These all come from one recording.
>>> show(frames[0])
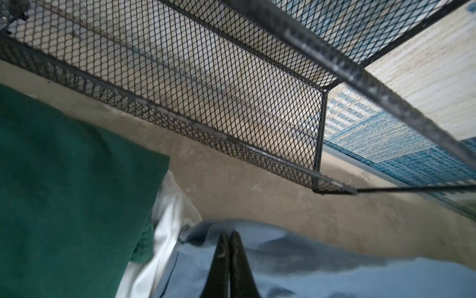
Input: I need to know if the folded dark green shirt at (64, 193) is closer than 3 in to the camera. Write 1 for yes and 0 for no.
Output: 0
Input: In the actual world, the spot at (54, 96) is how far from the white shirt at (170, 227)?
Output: About 7 in.
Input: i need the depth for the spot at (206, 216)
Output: Roughly 8 in.
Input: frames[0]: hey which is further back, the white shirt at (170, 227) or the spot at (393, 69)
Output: I think the spot at (393, 69).
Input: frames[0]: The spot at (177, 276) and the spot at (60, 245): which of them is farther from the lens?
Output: The spot at (177, 276) is farther.
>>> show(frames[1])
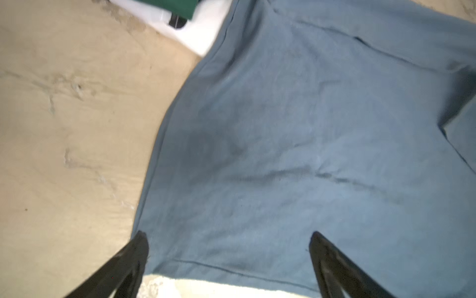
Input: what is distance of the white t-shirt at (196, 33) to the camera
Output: Looks like 7 in.
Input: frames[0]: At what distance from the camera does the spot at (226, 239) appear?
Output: Close to 3 in.
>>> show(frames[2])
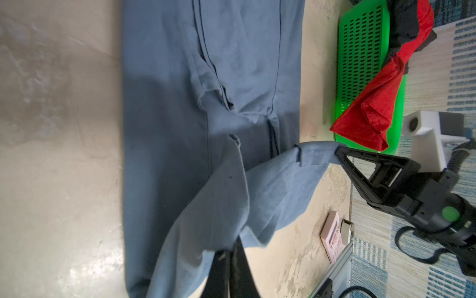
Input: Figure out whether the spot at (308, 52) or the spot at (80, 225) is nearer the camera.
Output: It's the spot at (80, 225).
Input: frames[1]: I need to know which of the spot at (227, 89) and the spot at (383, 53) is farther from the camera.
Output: It's the spot at (383, 53).
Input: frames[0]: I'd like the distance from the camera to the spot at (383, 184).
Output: The spot at (383, 184) sits about 12 in away.
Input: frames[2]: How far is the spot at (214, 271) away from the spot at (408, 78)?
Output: Roughly 28 in in a straight line.
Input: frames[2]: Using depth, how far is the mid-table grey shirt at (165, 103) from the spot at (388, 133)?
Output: Somewhere around 26 in.
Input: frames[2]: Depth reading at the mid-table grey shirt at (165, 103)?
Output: Close to 6 in.
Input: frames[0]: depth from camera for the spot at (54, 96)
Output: About 7 in from the camera.
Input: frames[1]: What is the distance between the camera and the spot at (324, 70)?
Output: The spot at (324, 70) sits about 8 in away.
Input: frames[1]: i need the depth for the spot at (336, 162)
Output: The camera is 8 in from the spot at (336, 162).
